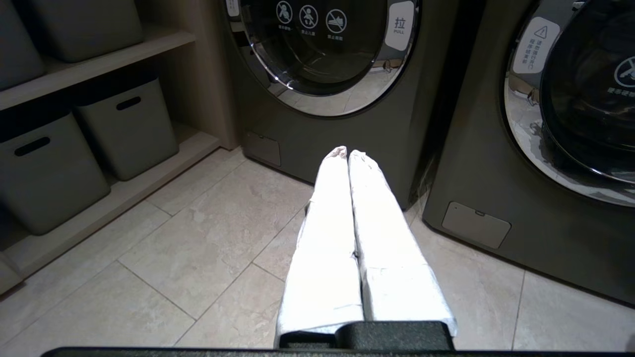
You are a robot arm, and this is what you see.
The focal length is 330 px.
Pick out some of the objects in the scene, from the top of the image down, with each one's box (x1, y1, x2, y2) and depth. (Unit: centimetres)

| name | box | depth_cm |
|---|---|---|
| dark gray washing machine | [423, 0, 635, 304] | 71.5 |
| dark gray washing machine | [223, 0, 484, 208] | 91.6 |
| gray storage bin | [18, 0, 143, 62] | 83.0 |
| wooden shelf | [0, 24, 195, 110] | 101.5 |
| gray storage bin | [75, 72, 179, 180] | 102.2 |
| gray storage bin | [0, 103, 110, 235] | 89.2 |
| wooden shelf | [3, 122, 220, 278] | 90.7 |

